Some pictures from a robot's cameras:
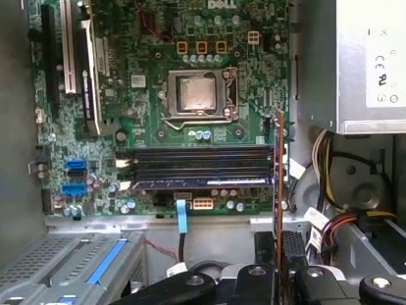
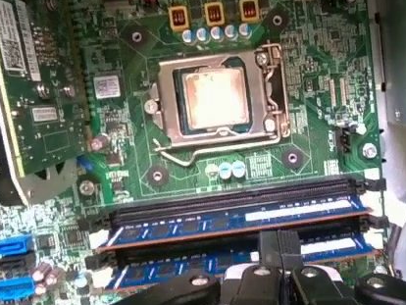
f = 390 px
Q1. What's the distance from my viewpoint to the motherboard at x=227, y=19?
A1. ~203mm

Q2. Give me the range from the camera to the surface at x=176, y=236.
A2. ~195mm

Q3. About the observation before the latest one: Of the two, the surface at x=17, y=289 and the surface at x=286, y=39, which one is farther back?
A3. The surface at x=286, y=39

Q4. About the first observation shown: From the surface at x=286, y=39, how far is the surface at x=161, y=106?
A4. ~136mm

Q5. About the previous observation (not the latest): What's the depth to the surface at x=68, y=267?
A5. ~331mm

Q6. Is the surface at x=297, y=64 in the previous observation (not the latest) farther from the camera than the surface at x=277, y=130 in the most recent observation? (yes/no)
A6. Yes

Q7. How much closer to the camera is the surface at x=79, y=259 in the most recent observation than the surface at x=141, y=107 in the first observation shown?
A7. 154mm

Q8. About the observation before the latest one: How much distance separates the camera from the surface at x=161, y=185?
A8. ~366mm

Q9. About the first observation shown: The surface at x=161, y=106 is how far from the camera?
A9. ~380mm

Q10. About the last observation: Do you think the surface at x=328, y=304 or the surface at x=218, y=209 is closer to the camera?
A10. The surface at x=328, y=304

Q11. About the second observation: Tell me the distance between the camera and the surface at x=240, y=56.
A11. ~202mm

